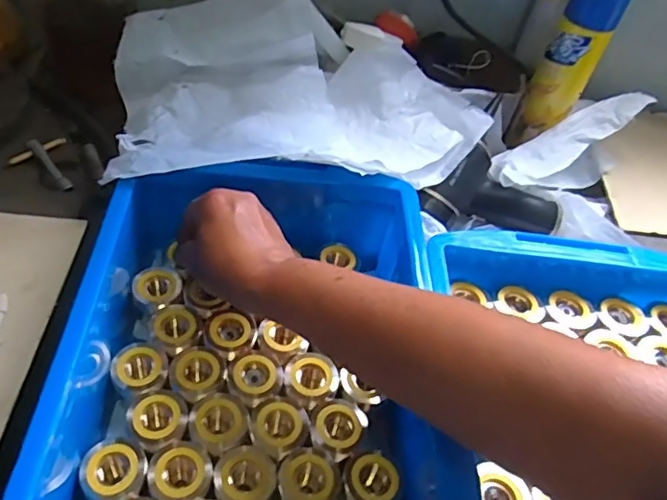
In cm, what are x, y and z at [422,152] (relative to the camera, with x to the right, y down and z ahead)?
(8.3, -9.2, 54.0)

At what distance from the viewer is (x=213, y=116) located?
0.539m

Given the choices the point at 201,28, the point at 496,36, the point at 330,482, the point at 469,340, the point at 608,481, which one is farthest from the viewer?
the point at 496,36

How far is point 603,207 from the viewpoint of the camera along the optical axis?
635 mm

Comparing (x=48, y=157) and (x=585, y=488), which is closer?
(x=585, y=488)

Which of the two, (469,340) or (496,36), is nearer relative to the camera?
(469,340)

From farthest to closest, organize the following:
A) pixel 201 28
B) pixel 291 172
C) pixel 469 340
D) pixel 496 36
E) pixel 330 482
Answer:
pixel 496 36 > pixel 201 28 > pixel 291 172 > pixel 330 482 > pixel 469 340

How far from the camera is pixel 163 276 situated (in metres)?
0.465

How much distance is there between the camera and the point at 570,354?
26.3 centimetres

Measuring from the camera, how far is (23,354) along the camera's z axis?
1.191 ft

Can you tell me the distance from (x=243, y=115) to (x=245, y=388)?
0.864ft

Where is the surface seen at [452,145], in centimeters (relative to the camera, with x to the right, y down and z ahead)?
(11.3, -10.0, 54.9)

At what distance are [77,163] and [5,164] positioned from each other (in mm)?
60

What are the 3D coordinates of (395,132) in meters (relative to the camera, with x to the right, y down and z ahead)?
(0.061, -0.116, 0.560)

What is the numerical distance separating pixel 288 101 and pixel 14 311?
30.2cm

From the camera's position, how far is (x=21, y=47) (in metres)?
0.639

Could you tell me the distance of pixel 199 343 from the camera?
44.1 centimetres

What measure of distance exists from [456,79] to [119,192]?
1.284 ft

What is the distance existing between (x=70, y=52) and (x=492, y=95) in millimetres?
463

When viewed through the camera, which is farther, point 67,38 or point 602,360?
point 67,38

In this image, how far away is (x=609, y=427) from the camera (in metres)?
0.239

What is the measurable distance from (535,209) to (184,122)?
35.8 centimetres

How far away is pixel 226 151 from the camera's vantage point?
464 millimetres
